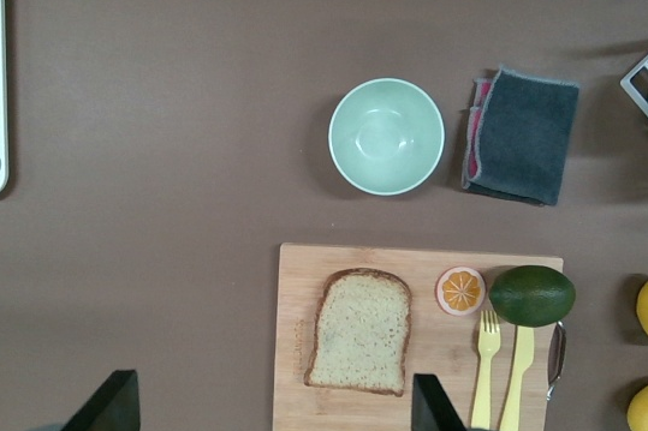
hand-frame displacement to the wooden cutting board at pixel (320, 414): 0.026m right, 0.223m down, 0.368m forward.
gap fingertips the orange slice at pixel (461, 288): 0.413m.
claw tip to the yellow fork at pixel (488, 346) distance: 0.440m.
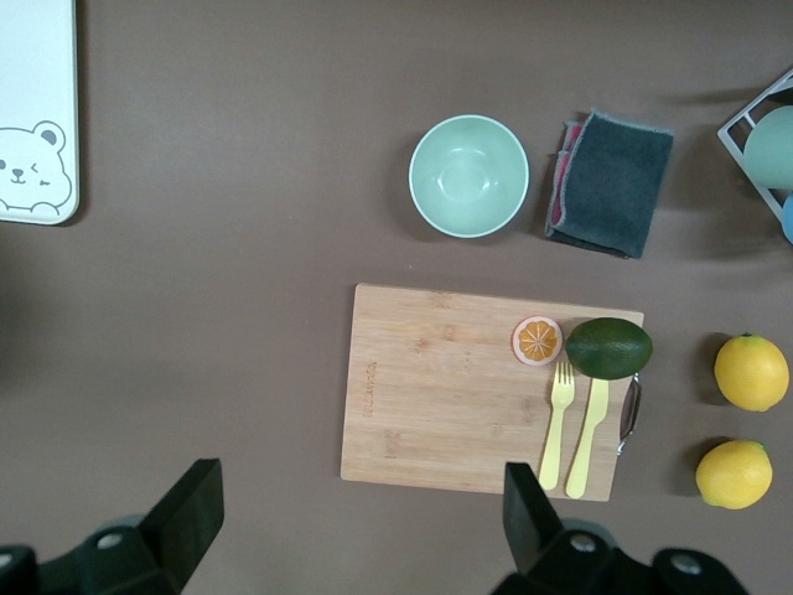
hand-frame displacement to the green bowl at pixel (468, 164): 0.088m right, 0.162m up, 0.367m forward.
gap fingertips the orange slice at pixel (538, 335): 0.412m.
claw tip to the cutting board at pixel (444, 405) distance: 0.406m.
